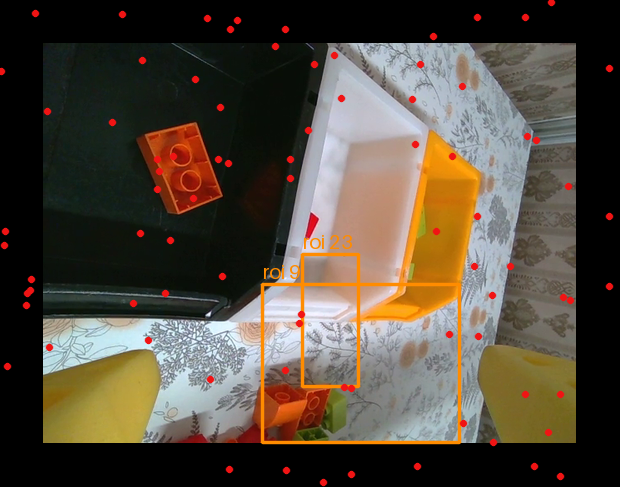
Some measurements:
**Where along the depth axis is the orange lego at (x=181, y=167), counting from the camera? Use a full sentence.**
The range from the camera to the orange lego at (x=181, y=167) is 7.7 inches.

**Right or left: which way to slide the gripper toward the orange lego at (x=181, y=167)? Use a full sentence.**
Relative to my fingers, the orange lego at (x=181, y=167) is on my left.

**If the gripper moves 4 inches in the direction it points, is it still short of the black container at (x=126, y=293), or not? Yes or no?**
no

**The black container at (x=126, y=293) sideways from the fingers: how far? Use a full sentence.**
To line the gripper up with the black container at (x=126, y=293), it needs to move 3.8 inches left.

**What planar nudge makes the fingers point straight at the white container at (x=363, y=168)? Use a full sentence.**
The sideways and vertical offset from the gripper's axis to the white container at (x=363, y=168) is 1.8 inches right and 0.1 inches up.

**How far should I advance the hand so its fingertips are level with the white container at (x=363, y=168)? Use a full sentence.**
The forward offset of the white container at (x=363, y=168) from the gripper's fingertips along the approach axis is 9.1 inches.

